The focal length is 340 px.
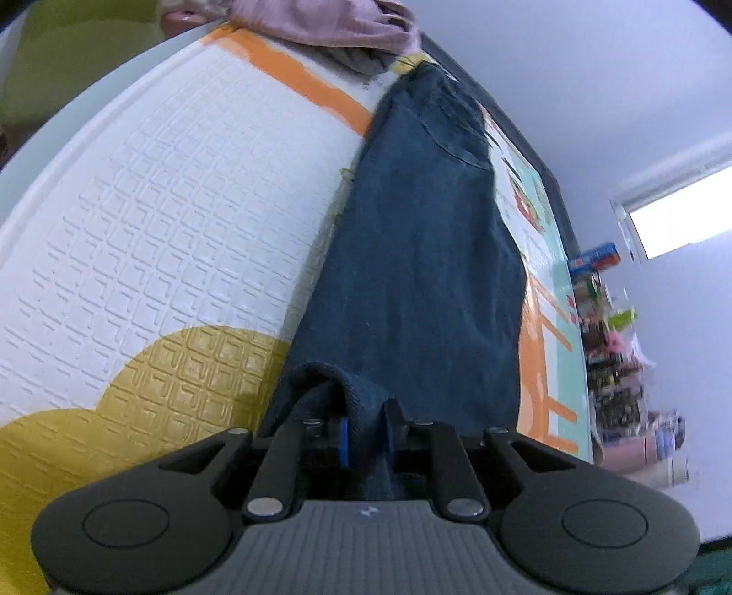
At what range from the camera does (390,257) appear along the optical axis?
0.269 m

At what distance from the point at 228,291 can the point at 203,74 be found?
20.2cm

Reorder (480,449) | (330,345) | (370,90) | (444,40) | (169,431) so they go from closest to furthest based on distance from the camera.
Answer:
(480,449) → (169,431) → (330,345) → (370,90) → (444,40)

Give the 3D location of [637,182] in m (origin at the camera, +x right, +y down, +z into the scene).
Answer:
(1.490, -0.794, 1.358)

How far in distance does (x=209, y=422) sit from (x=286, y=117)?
252 millimetres

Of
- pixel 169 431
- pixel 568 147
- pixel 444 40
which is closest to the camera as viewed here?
pixel 169 431

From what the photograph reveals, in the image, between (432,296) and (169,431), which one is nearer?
(169,431)

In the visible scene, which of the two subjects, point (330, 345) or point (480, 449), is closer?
point (480, 449)

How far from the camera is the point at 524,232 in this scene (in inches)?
23.68

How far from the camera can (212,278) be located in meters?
0.187

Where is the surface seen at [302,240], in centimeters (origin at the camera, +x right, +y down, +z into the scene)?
(-4.7, -6.0, 23.6)

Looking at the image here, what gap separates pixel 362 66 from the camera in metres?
0.336

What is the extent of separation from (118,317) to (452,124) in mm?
500

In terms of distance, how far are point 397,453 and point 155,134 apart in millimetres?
240

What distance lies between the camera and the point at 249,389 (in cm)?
18.6

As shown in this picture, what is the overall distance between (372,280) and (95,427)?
0.203 meters

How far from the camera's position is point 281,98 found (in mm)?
260

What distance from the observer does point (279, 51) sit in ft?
0.914

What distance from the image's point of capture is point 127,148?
161 mm

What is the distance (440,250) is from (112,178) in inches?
11.20

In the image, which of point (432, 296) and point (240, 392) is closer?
point (240, 392)

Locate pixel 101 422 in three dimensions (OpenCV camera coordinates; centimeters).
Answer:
(-13.1, 4.8, 12.7)

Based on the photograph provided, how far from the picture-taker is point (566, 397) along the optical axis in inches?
20.67
